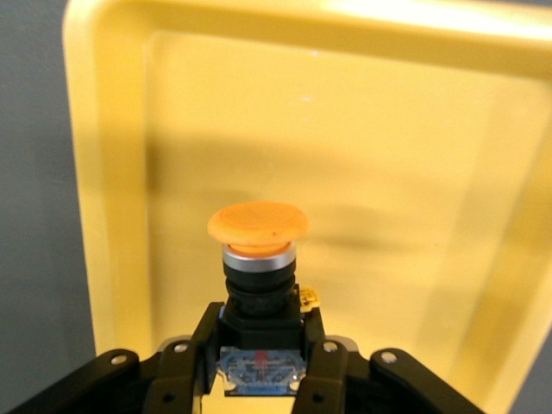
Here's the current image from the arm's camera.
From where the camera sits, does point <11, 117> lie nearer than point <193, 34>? nope
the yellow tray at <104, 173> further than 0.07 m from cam yep
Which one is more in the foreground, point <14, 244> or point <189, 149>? point <189, 149>
